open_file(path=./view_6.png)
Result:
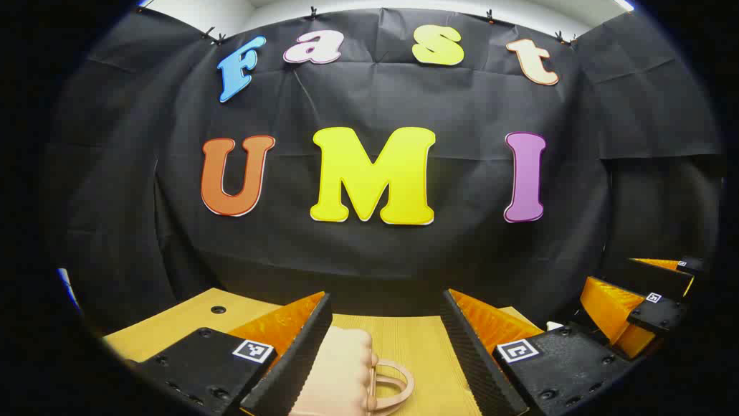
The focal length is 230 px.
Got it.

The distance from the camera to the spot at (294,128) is 52.8 centimeters.
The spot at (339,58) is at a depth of 51.1 centimeters.
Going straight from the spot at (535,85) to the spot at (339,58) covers 61.5 centimeters.
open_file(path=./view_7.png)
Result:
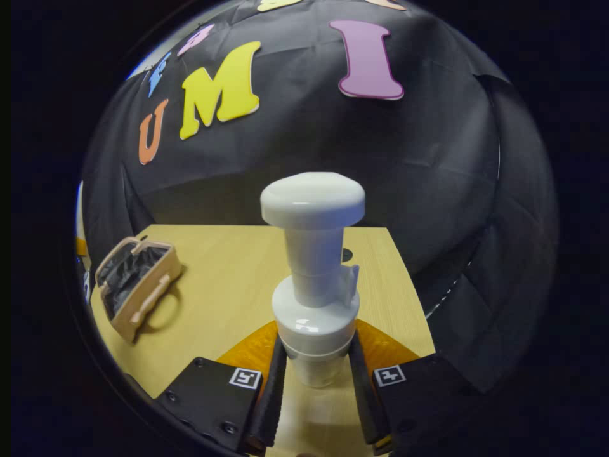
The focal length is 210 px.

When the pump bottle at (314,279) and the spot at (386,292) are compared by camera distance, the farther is the spot at (386,292).
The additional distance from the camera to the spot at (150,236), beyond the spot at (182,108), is 12.0 centimeters.
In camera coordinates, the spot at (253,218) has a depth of 68.4 centimeters.
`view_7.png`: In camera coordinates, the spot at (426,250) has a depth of 65.8 centimeters.
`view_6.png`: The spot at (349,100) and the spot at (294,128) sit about 16.3 centimeters from each other.
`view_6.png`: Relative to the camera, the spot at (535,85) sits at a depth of 47.3 centimeters.
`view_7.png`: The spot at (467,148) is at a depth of 45.4 centimeters.
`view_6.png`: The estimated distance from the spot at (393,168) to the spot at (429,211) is 14.1 centimeters.
